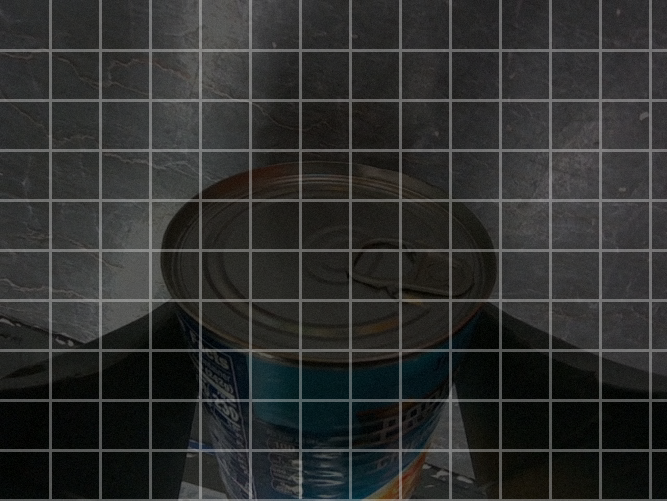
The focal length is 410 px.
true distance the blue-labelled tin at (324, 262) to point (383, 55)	7 centimeters
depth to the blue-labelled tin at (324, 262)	10 centimeters
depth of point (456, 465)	26 centimeters
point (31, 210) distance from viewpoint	16 centimeters
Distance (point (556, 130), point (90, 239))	18 centimeters
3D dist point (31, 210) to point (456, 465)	28 centimeters
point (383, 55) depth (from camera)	12 centimeters
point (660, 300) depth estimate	17 centimeters
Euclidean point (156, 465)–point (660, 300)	20 centimeters
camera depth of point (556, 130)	13 centimeters
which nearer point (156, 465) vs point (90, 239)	Point (156, 465)
